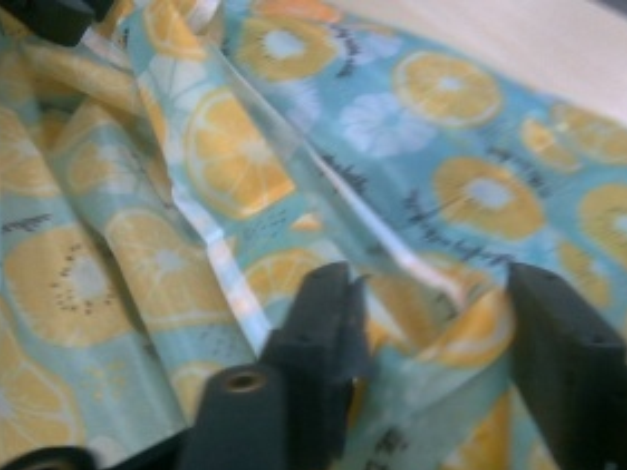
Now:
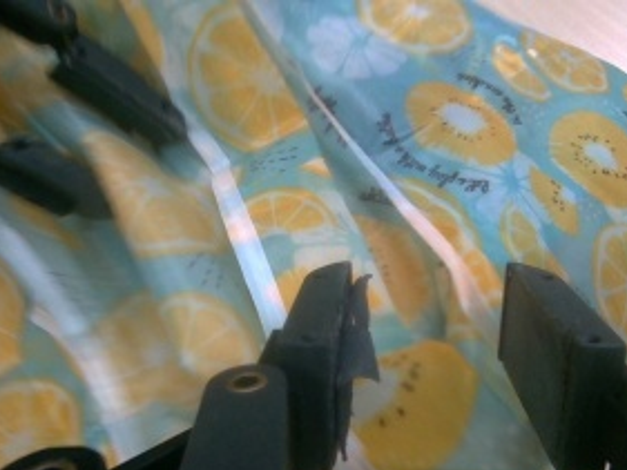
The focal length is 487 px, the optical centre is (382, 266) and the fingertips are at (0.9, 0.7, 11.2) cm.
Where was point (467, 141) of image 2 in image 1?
[492, 215]
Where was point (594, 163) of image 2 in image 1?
[626, 235]
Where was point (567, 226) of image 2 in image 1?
[598, 298]
